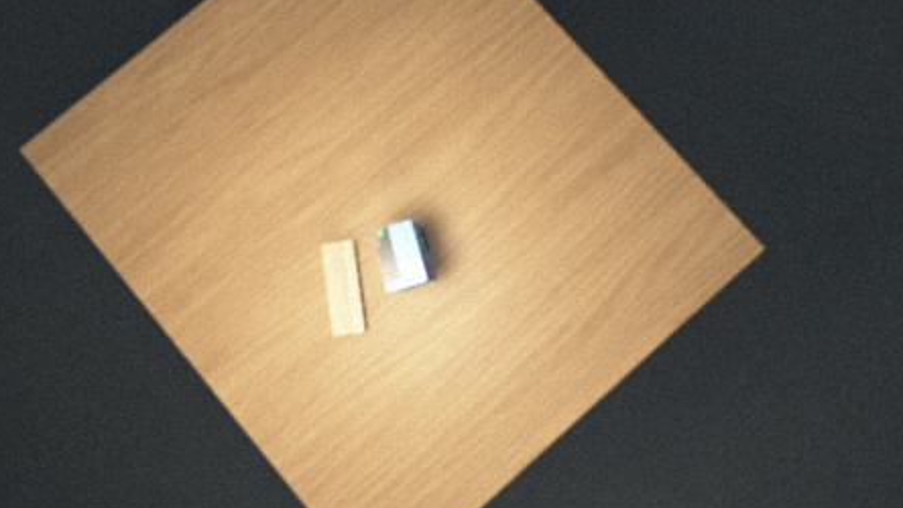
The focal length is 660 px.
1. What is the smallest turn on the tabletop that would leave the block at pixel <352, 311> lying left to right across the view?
about 81°
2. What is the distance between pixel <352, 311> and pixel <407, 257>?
about 155 mm
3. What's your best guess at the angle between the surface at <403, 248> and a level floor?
about 1°
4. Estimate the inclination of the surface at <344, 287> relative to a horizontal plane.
about 0°
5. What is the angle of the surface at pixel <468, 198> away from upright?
about 90°
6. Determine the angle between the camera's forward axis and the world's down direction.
about 6°
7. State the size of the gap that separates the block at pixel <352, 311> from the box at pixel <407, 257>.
about 49 mm
